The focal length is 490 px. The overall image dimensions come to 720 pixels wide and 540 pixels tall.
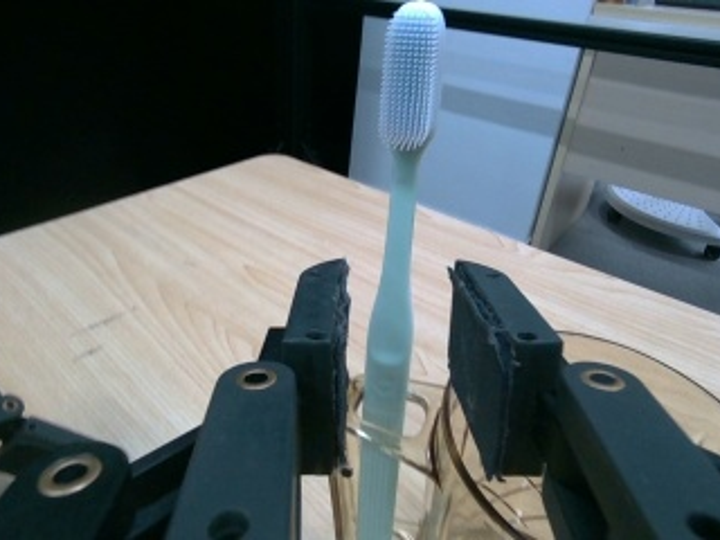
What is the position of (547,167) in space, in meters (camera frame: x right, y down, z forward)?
(0.547, -0.298, 1.423)

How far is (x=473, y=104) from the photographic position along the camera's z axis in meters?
1.468

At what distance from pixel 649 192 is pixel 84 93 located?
1.476m

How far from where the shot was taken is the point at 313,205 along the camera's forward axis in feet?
1.488

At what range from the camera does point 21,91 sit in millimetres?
1082

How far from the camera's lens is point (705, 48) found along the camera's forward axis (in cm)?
84.8

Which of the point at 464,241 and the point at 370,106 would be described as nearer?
the point at 464,241

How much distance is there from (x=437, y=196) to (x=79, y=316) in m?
1.459

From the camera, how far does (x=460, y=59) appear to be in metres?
1.438

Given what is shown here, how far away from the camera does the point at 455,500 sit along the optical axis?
10.8cm

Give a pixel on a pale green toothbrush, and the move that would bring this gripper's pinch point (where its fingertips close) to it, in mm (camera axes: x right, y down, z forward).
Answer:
(399, 280), offset (0, -4, -8)

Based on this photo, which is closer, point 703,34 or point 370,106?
point 703,34

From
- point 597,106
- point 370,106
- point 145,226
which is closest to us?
point 145,226

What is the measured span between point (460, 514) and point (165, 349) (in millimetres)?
215

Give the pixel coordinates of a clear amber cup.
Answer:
[687,410]

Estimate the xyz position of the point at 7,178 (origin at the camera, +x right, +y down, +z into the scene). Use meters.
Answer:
(-0.821, -0.213, 1.128)

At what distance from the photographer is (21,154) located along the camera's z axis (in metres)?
1.130

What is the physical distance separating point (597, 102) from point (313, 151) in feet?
2.738

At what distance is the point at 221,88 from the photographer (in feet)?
4.854
